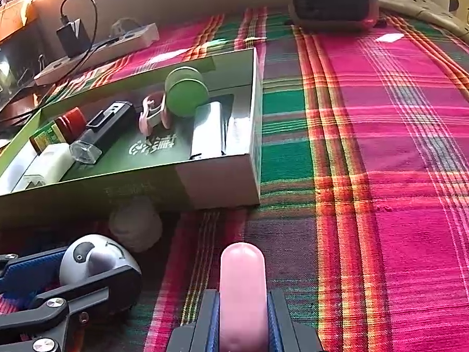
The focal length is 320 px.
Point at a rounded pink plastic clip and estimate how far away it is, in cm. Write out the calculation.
Position in the image: (242, 287)
Edge pixels: (219, 303), (266, 303)
Span in pixels = 266 − 219 = 47 px
Actual span ≈ 1.7 cm
Distance = focal length × actual span / span in pixels = 320 × 1.7 / 47 = 11.6 cm
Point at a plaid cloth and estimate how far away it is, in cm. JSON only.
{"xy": [427, 223], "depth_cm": 14.1}
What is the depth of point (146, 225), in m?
0.164
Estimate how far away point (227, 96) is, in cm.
25.8
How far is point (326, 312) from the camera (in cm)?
12.7
